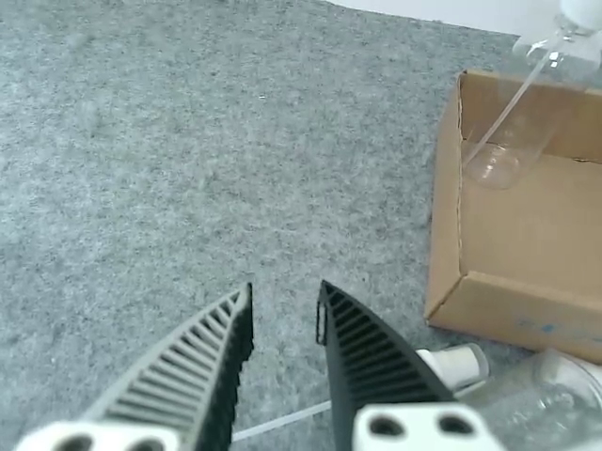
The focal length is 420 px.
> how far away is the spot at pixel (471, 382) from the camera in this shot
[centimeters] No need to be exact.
21
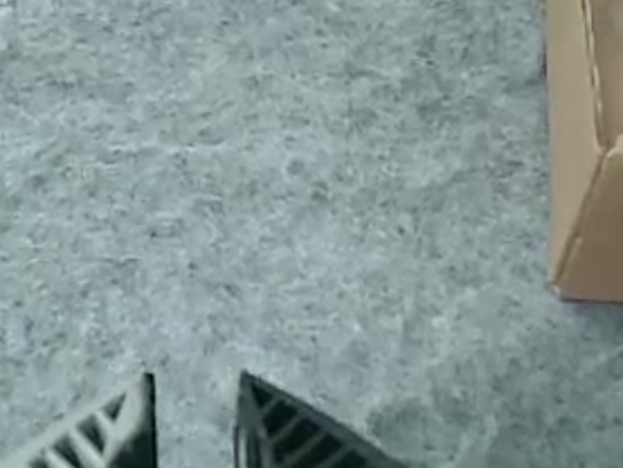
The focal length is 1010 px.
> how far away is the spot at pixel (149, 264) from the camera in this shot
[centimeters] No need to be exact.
24
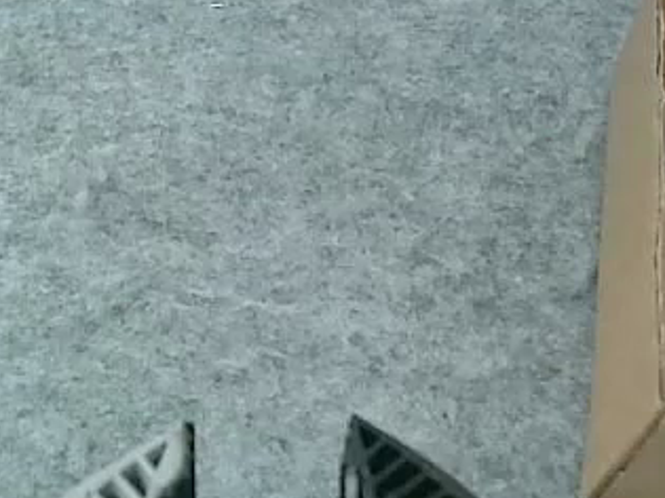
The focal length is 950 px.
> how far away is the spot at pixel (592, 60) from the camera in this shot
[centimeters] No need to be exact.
37
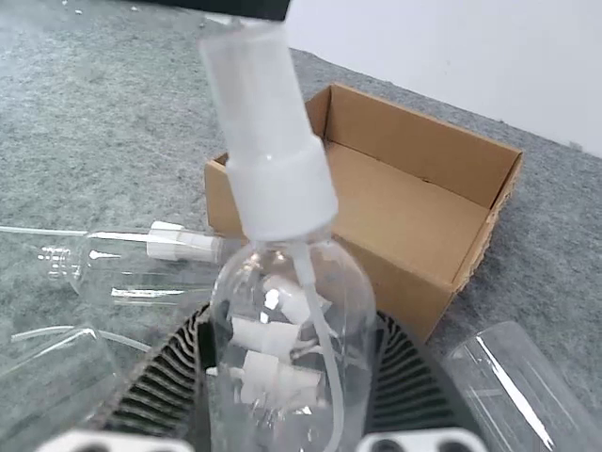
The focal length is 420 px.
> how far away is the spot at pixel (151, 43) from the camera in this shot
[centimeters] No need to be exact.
50
